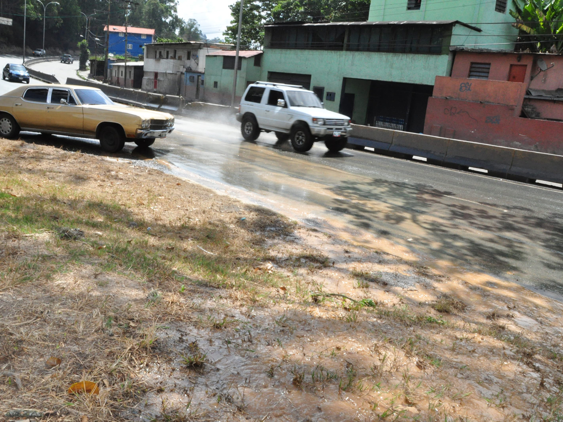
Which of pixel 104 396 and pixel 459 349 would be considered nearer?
pixel 104 396

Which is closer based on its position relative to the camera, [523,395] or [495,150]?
[523,395]

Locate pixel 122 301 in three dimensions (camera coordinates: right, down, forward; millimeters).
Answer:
(-1242, 708, 3756)

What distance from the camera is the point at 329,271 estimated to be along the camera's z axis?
19.3 ft

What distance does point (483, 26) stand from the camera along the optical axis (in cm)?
3525

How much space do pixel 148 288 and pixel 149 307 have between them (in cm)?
42

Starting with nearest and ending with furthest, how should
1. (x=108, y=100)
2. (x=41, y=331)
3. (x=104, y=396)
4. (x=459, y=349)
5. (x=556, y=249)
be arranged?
(x=104, y=396), (x=41, y=331), (x=459, y=349), (x=556, y=249), (x=108, y=100)

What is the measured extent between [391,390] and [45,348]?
2.20 meters

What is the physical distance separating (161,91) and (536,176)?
162 ft

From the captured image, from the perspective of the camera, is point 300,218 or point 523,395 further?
point 300,218

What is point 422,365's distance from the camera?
11.5ft

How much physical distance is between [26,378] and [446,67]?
31.9 metres

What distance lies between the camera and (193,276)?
15.5 feet

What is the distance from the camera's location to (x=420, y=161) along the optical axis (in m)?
19.2

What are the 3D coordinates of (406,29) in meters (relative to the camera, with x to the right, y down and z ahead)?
(8.46, -12.27, 33.01)

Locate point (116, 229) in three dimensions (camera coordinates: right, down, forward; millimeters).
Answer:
(-2076, 234, 6056)

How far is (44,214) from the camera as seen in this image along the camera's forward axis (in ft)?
19.6

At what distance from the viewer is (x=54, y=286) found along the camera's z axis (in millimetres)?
3787

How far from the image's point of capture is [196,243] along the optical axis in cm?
616

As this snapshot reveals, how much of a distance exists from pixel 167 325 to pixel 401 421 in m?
1.71

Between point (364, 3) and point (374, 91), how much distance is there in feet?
63.3

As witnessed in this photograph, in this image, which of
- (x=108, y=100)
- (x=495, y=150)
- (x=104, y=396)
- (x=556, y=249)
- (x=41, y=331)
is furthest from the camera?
(x=495, y=150)

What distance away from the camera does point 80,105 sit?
12719 mm
